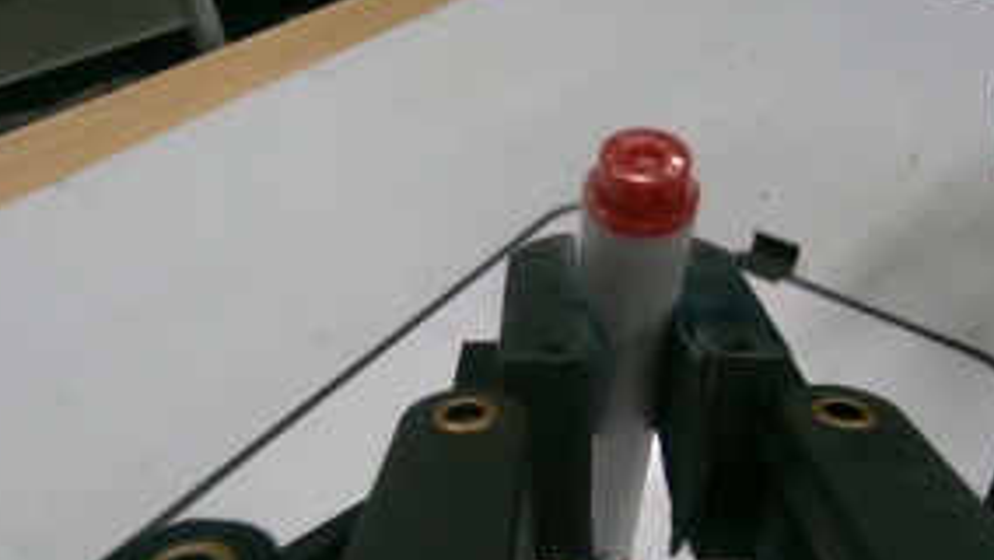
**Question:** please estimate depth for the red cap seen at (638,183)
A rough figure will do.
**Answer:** Roughly 0.08m.

